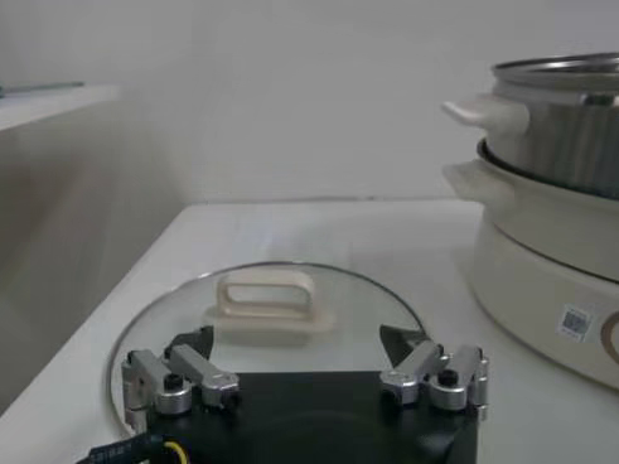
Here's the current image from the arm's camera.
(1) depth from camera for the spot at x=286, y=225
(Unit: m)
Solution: About 0.620m
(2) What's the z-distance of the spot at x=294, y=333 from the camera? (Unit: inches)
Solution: About 15.2in
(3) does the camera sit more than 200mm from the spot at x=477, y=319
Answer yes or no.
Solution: Yes
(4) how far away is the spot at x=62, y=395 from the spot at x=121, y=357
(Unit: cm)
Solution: About 5.4cm
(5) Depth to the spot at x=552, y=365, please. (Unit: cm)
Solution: About 34.5cm
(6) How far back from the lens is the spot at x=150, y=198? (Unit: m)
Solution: About 0.719m
